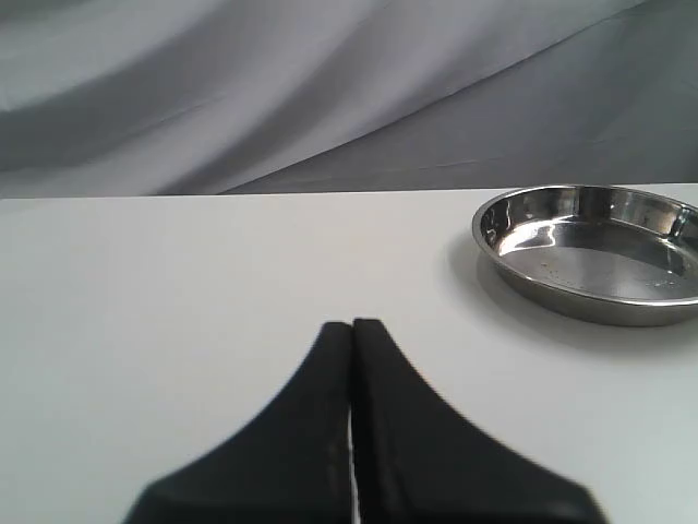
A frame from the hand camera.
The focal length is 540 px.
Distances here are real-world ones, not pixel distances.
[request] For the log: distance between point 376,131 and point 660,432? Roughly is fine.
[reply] Looks like 844 mm.
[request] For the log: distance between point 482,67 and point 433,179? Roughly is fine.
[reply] Looks like 245 mm.
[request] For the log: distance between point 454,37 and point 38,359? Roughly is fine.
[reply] Looks like 867 mm.
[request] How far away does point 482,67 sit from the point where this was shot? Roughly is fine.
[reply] 1038 mm, roughly.
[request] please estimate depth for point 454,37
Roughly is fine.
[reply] I'd estimate 1009 mm.
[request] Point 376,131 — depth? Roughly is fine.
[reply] Estimated at 1100 mm.
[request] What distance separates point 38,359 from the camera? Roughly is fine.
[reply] Roughly 438 mm.
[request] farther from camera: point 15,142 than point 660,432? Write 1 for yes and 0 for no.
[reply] 1
